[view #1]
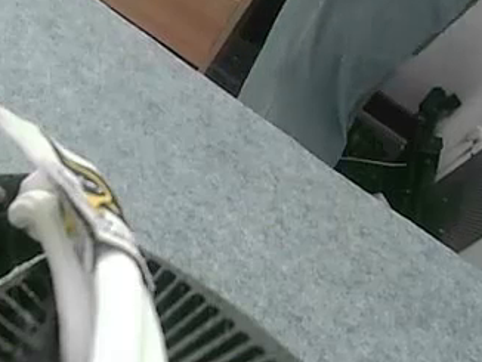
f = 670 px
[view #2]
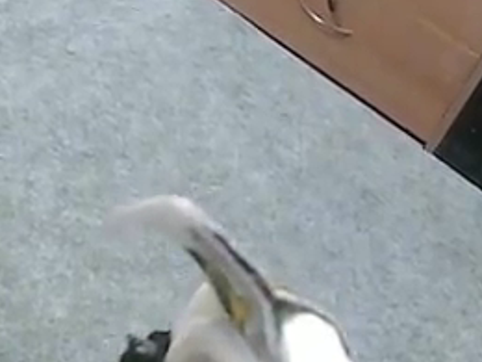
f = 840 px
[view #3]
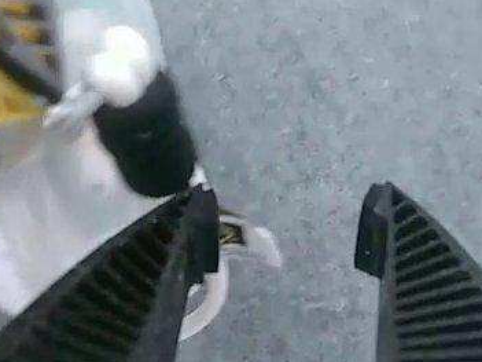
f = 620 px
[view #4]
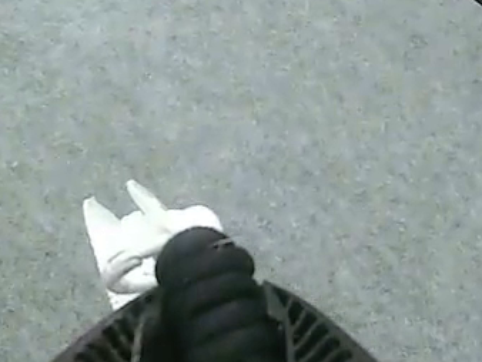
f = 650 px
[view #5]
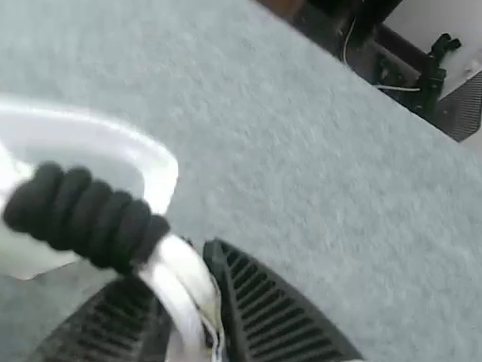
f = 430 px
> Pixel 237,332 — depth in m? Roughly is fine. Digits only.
0.10
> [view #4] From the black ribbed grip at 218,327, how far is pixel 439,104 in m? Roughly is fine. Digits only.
0.37
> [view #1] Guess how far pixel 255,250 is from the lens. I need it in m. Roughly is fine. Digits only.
0.47
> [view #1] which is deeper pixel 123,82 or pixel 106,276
pixel 123,82
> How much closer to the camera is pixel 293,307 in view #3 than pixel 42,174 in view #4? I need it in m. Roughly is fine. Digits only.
0.05
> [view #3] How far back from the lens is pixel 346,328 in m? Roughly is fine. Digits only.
0.33
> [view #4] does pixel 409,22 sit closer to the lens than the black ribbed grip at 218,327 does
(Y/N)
N
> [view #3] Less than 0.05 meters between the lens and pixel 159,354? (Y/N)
N
